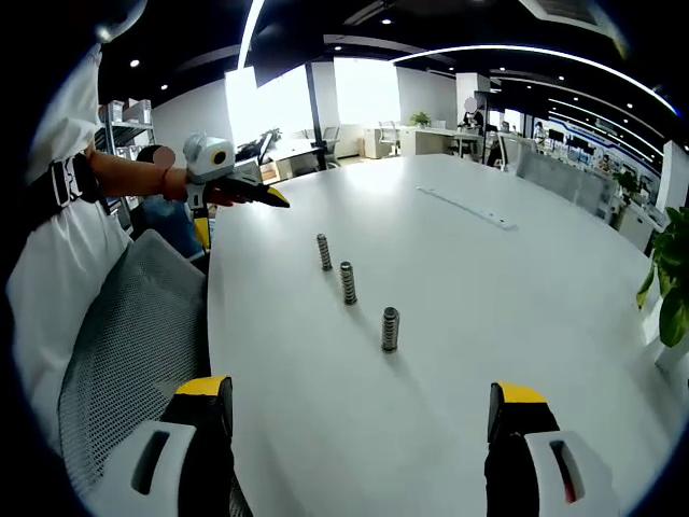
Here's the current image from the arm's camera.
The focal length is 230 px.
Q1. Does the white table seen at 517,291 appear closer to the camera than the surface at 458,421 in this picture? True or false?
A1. false

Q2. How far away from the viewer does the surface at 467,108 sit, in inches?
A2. 125.2 in

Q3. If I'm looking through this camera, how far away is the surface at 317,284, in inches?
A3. 12.5 in

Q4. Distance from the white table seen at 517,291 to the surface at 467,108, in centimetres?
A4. 483.4 cm

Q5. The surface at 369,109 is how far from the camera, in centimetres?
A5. 385.8 cm

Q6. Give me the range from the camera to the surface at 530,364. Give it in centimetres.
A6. 18.3 cm

